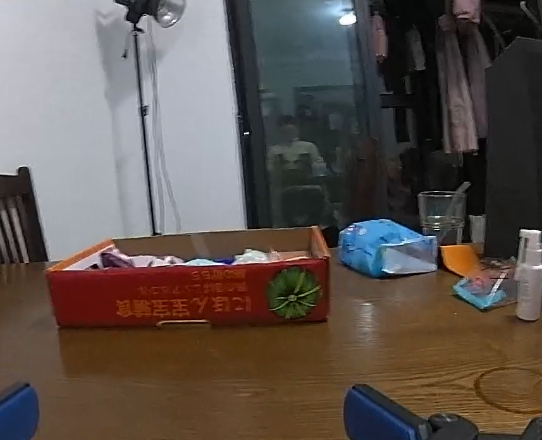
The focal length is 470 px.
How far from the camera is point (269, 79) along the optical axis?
2221 millimetres

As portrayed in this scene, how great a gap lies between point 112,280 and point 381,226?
16.32 inches

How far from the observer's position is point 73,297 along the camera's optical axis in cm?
50.7

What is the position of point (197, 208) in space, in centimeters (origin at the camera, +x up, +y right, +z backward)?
(5.2, -34.0, -216.2)

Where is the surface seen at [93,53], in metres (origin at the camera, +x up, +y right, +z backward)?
(0.782, -0.775, -1.950)

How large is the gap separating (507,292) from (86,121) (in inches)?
70.80

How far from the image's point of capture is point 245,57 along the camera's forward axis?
7.077ft

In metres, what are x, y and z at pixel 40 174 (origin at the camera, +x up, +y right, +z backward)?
(0.176, -0.786, -1.486)

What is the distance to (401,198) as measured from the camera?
146.69 inches

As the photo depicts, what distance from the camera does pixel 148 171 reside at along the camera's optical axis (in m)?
2.001

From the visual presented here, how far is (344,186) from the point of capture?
2325mm

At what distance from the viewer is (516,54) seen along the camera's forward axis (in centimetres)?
54.5

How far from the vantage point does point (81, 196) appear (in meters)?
1.798

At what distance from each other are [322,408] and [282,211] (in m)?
2.012

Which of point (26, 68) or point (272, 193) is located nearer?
point (26, 68)

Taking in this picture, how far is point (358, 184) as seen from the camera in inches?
73.45

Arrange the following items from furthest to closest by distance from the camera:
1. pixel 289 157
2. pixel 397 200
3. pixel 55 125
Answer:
pixel 397 200 → pixel 289 157 → pixel 55 125

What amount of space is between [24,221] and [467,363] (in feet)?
4.319

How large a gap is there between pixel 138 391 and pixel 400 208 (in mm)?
3572

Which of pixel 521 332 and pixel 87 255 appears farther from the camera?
pixel 87 255

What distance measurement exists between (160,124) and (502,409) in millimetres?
2011

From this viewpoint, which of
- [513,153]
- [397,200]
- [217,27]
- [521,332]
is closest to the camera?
[521,332]
